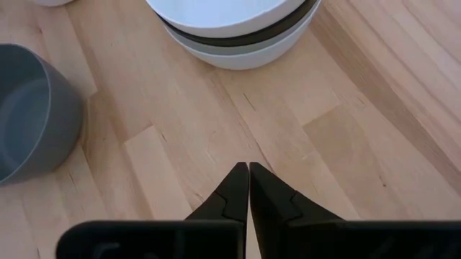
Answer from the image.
The grey bowl at column 32, row 116 is located 32.6 centimeters from the end effector's fingertips.
